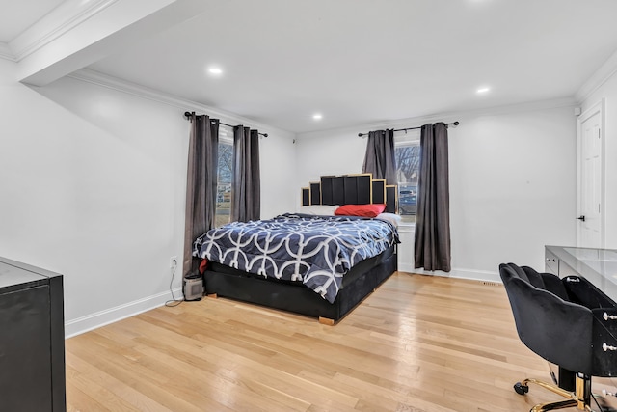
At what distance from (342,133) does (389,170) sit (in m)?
1.11

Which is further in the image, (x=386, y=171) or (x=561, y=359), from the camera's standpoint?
(x=386, y=171)

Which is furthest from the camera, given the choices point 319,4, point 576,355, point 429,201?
point 429,201

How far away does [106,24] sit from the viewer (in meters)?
1.77

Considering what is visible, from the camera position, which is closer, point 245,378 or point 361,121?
point 245,378

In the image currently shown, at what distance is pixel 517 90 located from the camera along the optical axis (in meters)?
3.51

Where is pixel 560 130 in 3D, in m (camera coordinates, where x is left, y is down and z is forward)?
(-3.25, -0.97, 3.89)

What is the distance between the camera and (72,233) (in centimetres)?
275

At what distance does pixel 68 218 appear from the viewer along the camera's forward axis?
273 centimetres

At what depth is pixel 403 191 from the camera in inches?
198

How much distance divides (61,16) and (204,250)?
2478 mm

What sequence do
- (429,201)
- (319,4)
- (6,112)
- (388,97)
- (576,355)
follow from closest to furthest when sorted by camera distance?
1. (576,355)
2. (319,4)
3. (6,112)
4. (388,97)
5. (429,201)

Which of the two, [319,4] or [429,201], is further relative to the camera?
[429,201]

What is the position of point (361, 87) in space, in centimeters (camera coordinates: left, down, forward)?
(-59, -133, 338)

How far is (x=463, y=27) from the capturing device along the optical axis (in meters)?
2.18

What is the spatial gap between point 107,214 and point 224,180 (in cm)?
167

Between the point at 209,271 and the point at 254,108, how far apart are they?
2255 mm

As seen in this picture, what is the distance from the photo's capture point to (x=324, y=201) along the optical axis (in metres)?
5.54

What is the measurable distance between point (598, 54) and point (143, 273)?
4.87 metres

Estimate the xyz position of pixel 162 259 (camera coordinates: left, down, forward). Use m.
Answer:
(1.70, 0.62, 3.52)

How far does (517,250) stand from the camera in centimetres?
414

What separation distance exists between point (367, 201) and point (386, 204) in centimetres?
30

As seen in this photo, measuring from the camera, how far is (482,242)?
14.3 ft
